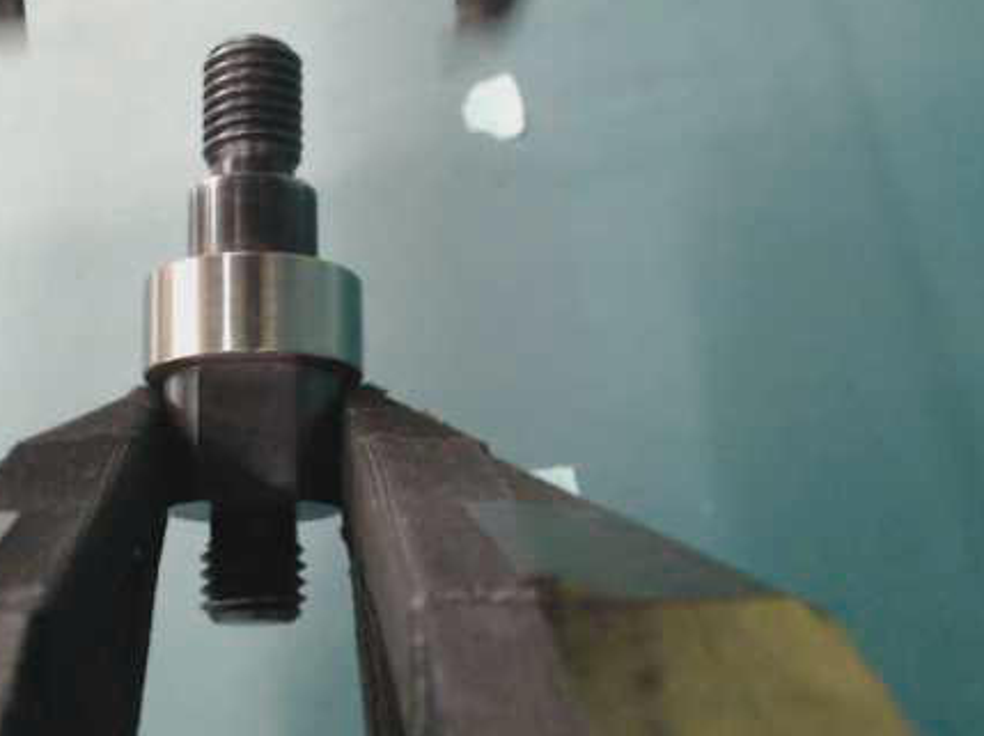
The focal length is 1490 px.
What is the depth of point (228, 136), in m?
0.162
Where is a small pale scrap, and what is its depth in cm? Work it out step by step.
Location: (494, 106)
Endpoints: (462, 107), (524, 107)
Size in pixels = 524 - 462 = 62 px
True size ~ 1.2 cm
Distance from the camera = focal length * true size / size in pixels = 1490 * 1.2 / 62 = 28.8 cm
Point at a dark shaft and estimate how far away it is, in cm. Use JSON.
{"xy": [251, 182], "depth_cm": 15.9}
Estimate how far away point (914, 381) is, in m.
0.241
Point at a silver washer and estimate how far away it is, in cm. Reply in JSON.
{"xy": [251, 310], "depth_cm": 15.4}
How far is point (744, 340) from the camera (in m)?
0.250
